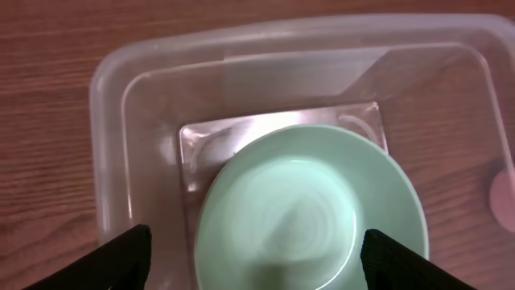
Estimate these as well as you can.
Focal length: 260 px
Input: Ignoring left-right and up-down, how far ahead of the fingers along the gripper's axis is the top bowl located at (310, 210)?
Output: About 7 cm, forward only.
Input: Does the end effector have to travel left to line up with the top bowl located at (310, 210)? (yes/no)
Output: No
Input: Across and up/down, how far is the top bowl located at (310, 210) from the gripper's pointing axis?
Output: Move 4 cm right and 5 cm down.
